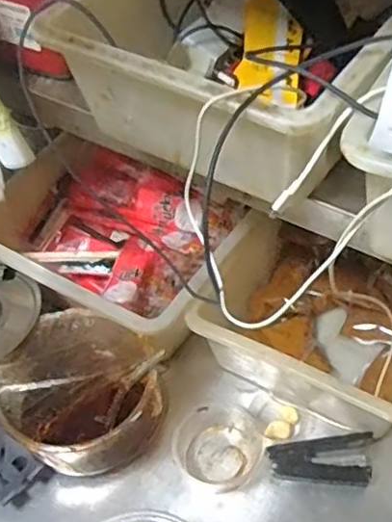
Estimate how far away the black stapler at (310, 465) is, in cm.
69.1
